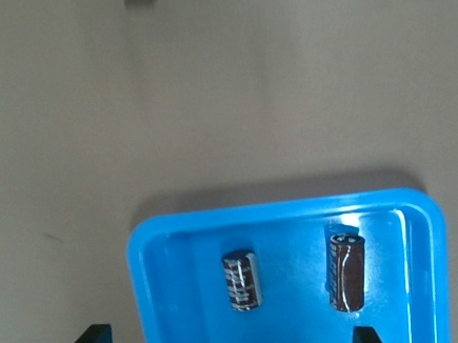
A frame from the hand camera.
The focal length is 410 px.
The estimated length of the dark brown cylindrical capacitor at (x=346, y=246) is 3 inches.
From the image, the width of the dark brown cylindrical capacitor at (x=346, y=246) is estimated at 1 inch.
